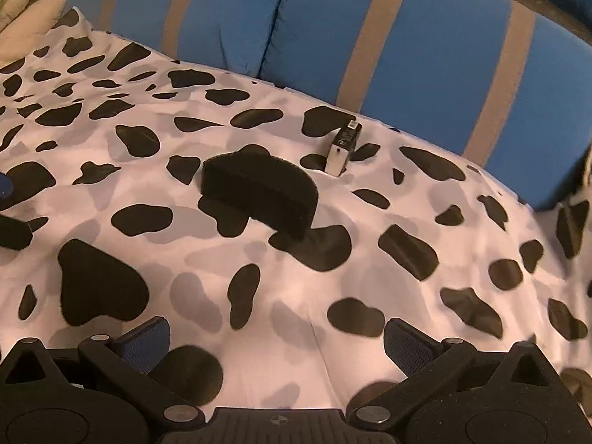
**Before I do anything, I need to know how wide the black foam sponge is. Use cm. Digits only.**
7.0

